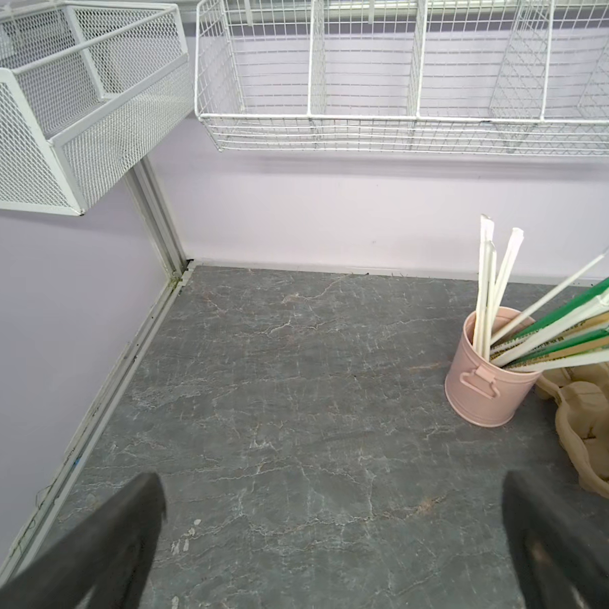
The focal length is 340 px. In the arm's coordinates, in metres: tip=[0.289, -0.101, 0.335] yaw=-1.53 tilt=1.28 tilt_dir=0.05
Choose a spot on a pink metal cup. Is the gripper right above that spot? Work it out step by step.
Pink metal cup: at (486, 392)
Where the gripper would land: below the image
Gap right in the image ≈ 0.189 m
Gap up in the image ≈ 0.185 m
Image right, in the arm's axes = (cos(yaw), sin(yaw)) = (cos(-1.53), sin(-1.53)) = (0.041, -0.999)
Image up, in the arm's axes = (-sin(yaw), cos(yaw)) = (0.999, 0.041)
Move = gap right × image right + gap up × image up = 0.189 × (0.041, -0.999) + 0.185 × (0.999, 0.041) = (0.193, -0.181) m
New position = tip + move = (0.289, -0.101) + (0.193, -0.181) = (0.482, -0.282) m
Length of the move = √(0.193² + (-0.181)²) = 0.265 m
Lined up (within 0.02 m)? 0.265 ≥ 0.02, so no
